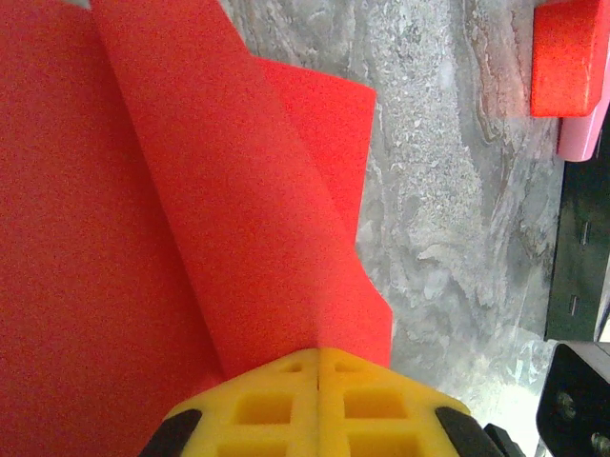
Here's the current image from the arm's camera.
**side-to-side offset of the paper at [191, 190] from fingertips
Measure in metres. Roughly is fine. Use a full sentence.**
For the fingers to line up with the paper at [191, 190], the hand should shift 0.02 m left.

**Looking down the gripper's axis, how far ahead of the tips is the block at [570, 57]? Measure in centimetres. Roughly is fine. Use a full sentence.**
In the pointing direction, the distance still to close between the jaws and the block at [570, 57] is 15 cm.

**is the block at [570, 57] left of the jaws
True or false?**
false

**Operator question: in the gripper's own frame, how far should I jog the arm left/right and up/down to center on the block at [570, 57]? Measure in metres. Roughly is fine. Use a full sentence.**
In the gripper's own frame, pointing the fingers straight at the block at [570, 57] calls for a shift of 0.14 m right and 0.07 m up.

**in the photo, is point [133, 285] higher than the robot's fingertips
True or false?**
True.

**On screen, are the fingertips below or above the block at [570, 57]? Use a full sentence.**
In the image, the fingertips are below the block at [570, 57].

